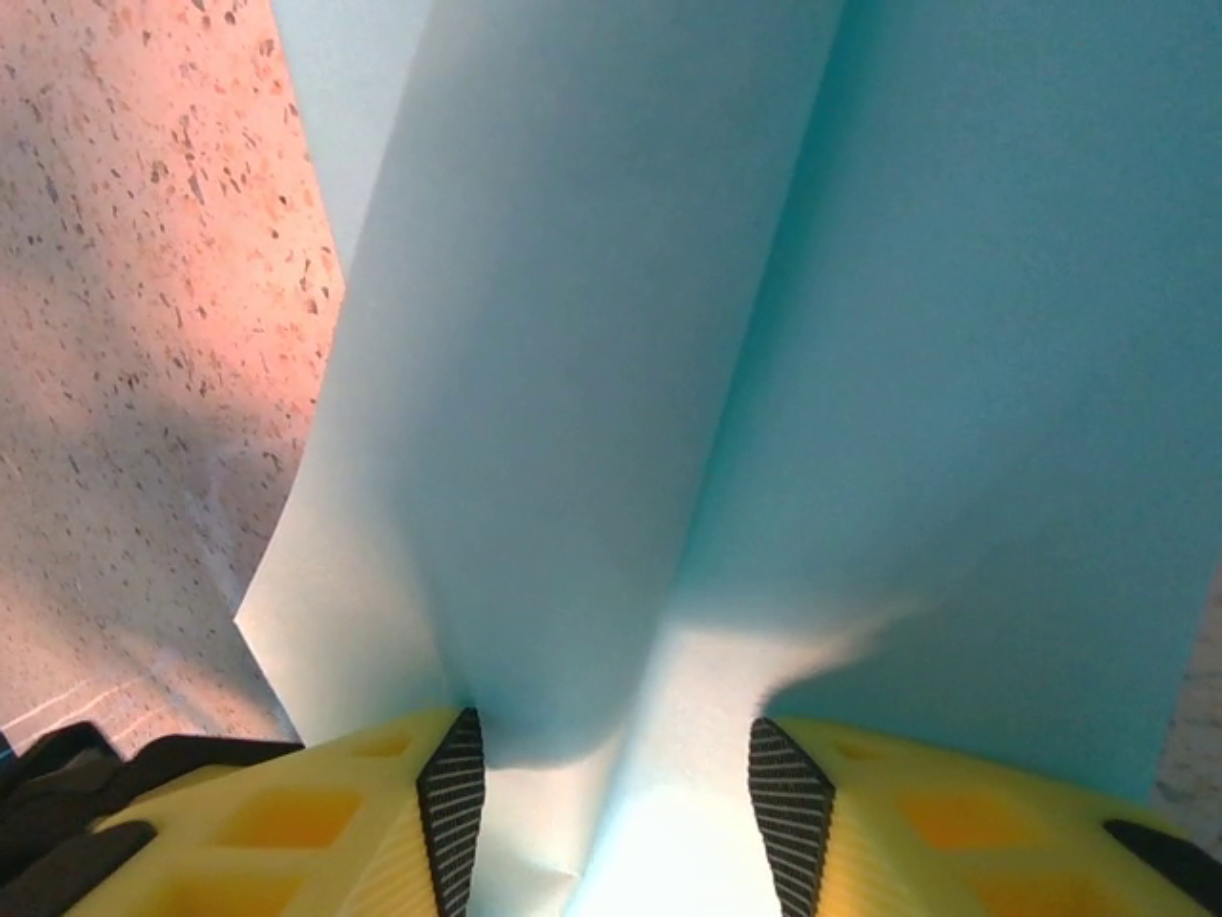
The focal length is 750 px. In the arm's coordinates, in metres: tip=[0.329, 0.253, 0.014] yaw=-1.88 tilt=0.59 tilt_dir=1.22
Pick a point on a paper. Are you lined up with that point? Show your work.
Paper: pixel (944, 526)
Spot straight below the gripper: (649, 715)
Gap right in the image ≈ 0.030 m
Gap up in the image ≈ 0.037 m
Image right, in the arm's axes = (cos(yaw), sin(yaw)) = (cos(-1.88), sin(-1.88)) = (-0.304, -0.953)
Image up, in the arm's axes = (-sin(yaw), cos(yaw)) = (0.953, -0.304)
Move = gap right × image right + gap up × image up = 0.030 × (-0.304, -0.953) + 0.037 × (0.953, -0.304) = (0.026, -0.040) m
Target = tip + move = (0.329, 0.253) + (0.026, -0.040) = (0.355, 0.213) m
Distance to move = √(0.026² + (-0.040)²) = 0.048 m
Lined up (within 0.02 m)? 0.048 ≥ 0.02, so no
